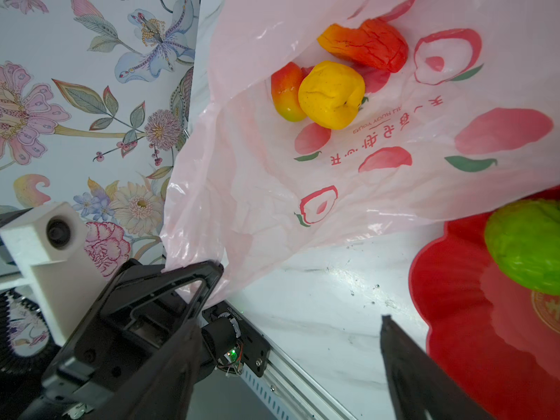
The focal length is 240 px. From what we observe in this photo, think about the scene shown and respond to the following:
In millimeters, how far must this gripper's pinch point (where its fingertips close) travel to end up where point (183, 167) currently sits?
128

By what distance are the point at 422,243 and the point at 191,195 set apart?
0.843ft

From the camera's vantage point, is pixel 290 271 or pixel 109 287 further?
pixel 290 271

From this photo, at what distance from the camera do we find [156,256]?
26.79 inches

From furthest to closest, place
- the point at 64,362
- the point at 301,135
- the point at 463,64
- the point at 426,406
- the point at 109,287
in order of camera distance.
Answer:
the point at 301,135
the point at 463,64
the point at 109,287
the point at 64,362
the point at 426,406

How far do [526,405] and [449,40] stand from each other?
33.4 cm

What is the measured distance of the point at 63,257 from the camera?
16.1 centimetres

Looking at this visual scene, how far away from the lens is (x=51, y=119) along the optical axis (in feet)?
1.435

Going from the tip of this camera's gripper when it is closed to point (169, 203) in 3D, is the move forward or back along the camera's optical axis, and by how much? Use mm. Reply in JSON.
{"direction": "forward", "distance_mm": 73}

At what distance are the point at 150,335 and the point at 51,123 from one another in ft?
1.542

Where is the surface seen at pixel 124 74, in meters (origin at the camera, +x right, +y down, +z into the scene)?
(-0.319, -0.261, 0.490)

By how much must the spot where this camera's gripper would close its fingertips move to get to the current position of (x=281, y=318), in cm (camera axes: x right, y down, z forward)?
(-0.1, 13.2, 32.7)

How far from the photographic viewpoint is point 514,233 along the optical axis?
0.179 m

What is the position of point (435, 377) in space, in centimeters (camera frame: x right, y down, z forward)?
(4.6, 4.6, 6.9)

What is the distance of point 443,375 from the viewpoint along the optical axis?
0.069 metres

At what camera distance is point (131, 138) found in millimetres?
537

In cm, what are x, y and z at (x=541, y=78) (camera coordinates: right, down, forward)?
(23.7, -11.1, 19.8)

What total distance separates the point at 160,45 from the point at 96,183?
0.311 metres

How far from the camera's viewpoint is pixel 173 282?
178 mm

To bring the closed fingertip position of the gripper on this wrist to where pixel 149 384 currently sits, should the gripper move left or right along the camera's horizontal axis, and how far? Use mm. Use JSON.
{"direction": "left", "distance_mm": 44}

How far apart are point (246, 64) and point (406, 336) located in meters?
0.163

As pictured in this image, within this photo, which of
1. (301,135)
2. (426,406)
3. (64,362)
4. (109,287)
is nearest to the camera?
(426,406)

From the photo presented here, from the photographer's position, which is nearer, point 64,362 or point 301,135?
point 64,362

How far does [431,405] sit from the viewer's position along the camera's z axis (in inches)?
2.78

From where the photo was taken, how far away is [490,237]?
199mm

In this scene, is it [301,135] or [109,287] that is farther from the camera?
[301,135]

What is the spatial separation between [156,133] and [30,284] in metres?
0.490
